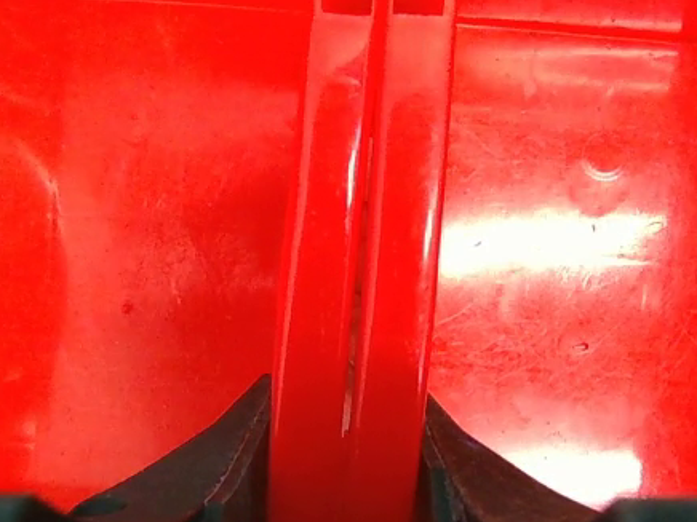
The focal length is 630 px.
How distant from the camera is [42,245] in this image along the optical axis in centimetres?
16.9

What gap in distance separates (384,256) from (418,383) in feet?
0.066

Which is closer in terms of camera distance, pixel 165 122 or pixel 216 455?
pixel 216 455

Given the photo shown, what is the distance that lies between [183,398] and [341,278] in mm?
91

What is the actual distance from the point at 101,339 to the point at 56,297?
1.7 centimetres

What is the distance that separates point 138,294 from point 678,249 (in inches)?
5.74

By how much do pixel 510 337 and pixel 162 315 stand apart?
3.68 inches

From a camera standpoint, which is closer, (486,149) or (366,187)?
(366,187)

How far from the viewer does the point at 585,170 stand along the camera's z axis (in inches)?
6.69

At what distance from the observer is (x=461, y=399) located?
169 millimetres

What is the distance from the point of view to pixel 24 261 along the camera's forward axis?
0.556ft

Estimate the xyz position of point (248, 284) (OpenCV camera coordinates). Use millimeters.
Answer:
(-26, 7, 166)

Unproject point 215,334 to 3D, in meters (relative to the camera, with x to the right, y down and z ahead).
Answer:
(-0.036, 0.020, 0.167)

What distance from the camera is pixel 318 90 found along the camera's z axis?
98 mm

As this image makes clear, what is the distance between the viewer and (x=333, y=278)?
0.095 meters

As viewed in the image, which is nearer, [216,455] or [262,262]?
[216,455]

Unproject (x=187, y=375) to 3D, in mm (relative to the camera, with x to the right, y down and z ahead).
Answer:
(-43, 31, 167)

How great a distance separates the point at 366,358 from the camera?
0.094 meters

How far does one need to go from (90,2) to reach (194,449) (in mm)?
129

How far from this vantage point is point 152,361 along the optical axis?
16.7cm

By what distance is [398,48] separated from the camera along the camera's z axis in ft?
0.321
